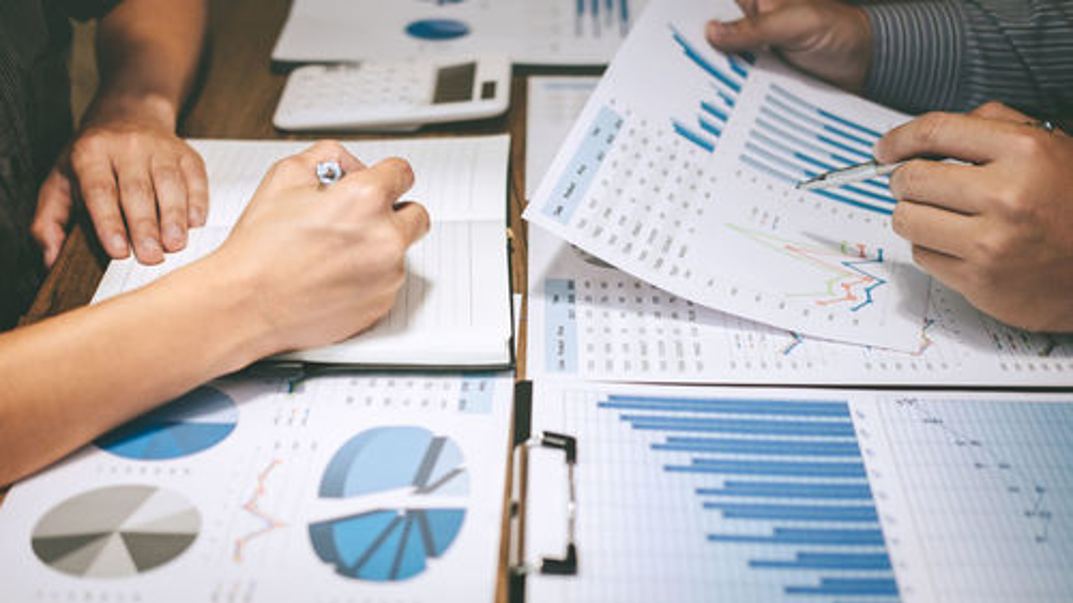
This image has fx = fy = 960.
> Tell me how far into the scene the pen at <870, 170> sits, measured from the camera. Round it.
20 in.
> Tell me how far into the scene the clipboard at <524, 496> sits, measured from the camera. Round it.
16 in.
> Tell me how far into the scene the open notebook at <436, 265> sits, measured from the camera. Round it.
19 in.
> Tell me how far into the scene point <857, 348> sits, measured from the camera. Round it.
19 in.
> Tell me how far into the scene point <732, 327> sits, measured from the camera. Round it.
20 in.
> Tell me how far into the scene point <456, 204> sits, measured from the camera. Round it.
21 in.
